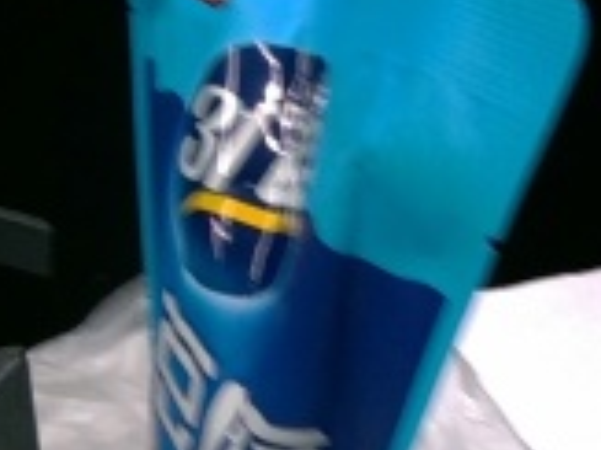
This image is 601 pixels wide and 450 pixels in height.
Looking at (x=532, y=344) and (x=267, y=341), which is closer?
(x=267, y=341)

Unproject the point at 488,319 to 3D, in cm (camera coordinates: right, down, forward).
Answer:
(12.3, 6.2, 51.6)

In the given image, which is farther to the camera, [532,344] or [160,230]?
[532,344]

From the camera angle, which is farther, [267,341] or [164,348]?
[164,348]

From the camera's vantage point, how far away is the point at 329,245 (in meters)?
0.157

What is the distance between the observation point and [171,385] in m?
0.215

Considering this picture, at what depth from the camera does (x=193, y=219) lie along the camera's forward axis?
0.684 ft

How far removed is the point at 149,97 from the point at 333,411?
111mm

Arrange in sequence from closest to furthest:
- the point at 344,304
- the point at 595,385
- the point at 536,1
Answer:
the point at 536,1 < the point at 344,304 < the point at 595,385

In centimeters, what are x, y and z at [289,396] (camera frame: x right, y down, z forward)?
(-0.2, 3.7, 17.2)

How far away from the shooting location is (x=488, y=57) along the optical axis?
13.0 centimetres

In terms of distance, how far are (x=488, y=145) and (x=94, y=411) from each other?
0.266 m

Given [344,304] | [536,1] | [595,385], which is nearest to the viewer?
[536,1]

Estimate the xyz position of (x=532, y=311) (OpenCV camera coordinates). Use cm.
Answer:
(15.6, 5.8, 52.7)

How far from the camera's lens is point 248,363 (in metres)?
0.181

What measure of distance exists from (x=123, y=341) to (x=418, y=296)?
0.729ft

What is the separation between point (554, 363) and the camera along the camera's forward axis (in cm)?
47.3

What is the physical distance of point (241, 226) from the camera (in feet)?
0.628

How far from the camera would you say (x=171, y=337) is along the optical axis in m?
0.215

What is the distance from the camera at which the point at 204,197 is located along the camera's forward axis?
8.12 inches

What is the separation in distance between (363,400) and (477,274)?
0.141 ft

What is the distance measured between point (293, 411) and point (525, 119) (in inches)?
3.26

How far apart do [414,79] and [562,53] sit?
0.029 meters
